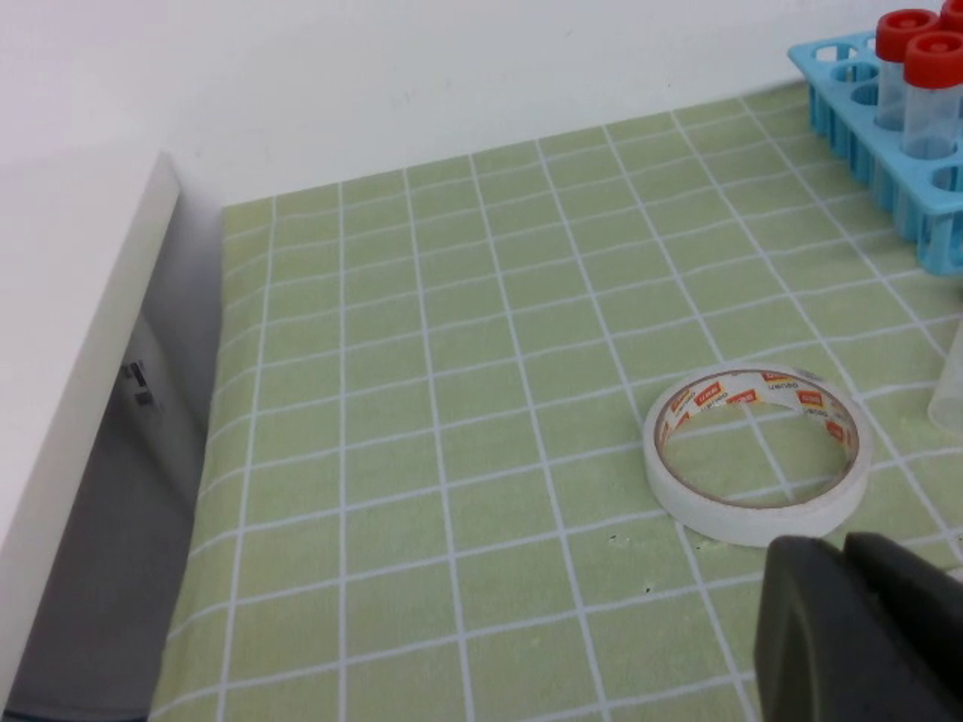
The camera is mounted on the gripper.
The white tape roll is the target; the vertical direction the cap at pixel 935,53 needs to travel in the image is down.
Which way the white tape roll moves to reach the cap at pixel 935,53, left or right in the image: right.
